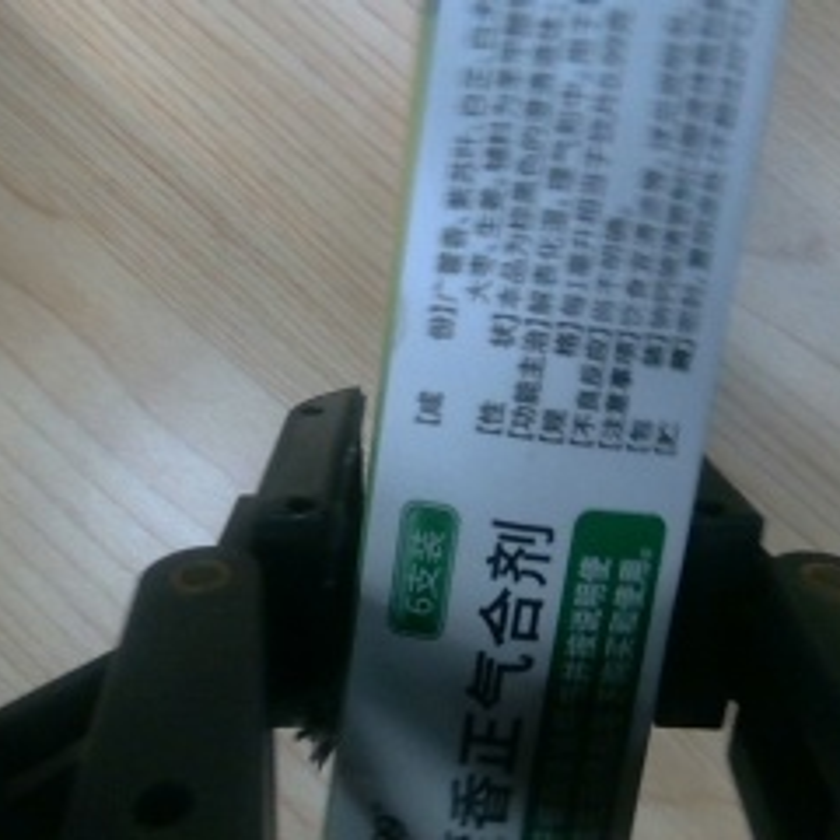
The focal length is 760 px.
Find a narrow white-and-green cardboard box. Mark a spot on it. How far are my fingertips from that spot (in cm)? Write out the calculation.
Where the fingertips would meet: pixel (454, 463), depth ≈ 11.2 cm
Narrow white-and-green cardboard box: pixel (593, 99), depth ≈ 6.7 cm
Ahead = object depth − fingertip depth = 6.7 − 11.2 = -4.5 cm
Right of the fingertips ≈ 0.9 cm
Down from the fingertips ≈ -3.5 cm
Distance = √(ahead² + right² + down²) = √((-4.5)² + 0.9² + (-3.5)²) = 5.8 cm
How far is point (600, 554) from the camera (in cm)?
7.2
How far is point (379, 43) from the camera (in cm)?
14.5
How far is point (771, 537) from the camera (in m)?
0.159
